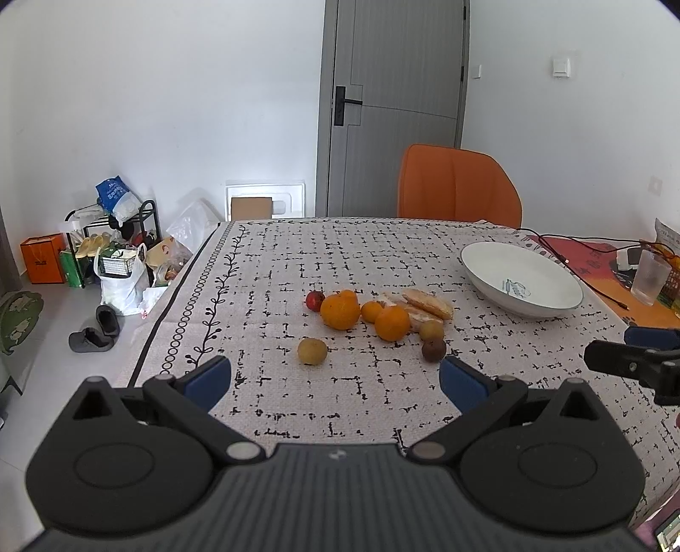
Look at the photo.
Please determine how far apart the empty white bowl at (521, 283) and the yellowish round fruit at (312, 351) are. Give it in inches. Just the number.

14.3

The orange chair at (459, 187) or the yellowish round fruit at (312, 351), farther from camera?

orange chair

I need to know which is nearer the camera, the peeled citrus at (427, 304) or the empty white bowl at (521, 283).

peeled citrus

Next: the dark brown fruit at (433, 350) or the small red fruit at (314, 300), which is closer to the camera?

dark brown fruit

